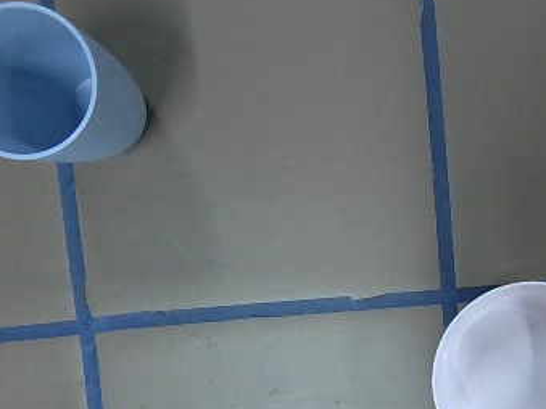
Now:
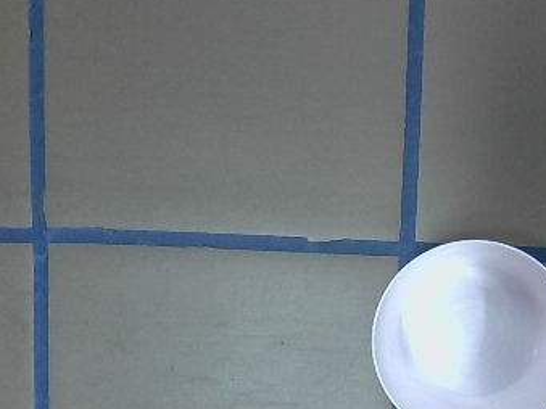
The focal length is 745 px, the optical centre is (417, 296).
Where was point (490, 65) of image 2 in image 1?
[509, 111]
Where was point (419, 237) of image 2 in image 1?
[459, 283]
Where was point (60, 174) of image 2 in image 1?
[100, 264]
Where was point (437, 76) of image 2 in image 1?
[459, 127]
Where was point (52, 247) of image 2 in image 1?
[99, 336]
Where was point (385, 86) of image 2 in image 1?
[411, 142]
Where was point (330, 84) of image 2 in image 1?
[357, 147]
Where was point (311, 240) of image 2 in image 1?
[355, 299]
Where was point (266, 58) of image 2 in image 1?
[292, 129]
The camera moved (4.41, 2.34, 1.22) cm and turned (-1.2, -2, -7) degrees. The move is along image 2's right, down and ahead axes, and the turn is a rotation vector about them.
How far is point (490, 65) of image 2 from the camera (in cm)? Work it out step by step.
Match in image 1: (509, 111)
Lens distortion: small
Corrected for the turn = (509, 111) rotated by (1.2, 2, 7) degrees = (559, 108)
Shift in x = 559 - 490 = 69 px
Pixels from centre = 559 - 417 = 142 px
Depth = (focal length · move right - pixels from centre · move ahead) / shift = (745 · 4.41 - 142 · 1.22) / 69 = (3285.45 - 173.24) / 69 = 3112.21 / 69 = 45.1 cm
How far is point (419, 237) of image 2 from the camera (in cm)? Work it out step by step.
Match in image 1: (459, 283)
Lens distortion: small
Corrected for the turn = (459, 283) rotated by (1.2, 2, 7) degrees = (487, 274)
Shift in x = 487 - 419 = 68 px
Pixels from centre = 487 - 417 = 70 px
Depth = (focal length · move right - pixels from centre · move ahead) / shift = (745 · 4.41 - 70 · 1.22) / 68 = (3285.45 - 85.4) / 68 = 3200.05 / 68 = 47.1 cm
